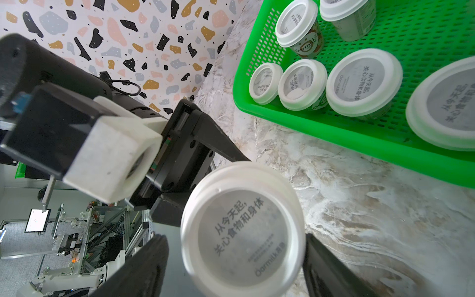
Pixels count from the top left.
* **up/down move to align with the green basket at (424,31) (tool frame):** up 117 millimeters
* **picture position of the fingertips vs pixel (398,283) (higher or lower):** higher
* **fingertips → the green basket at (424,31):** 333 millimeters
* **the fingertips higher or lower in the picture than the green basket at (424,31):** lower
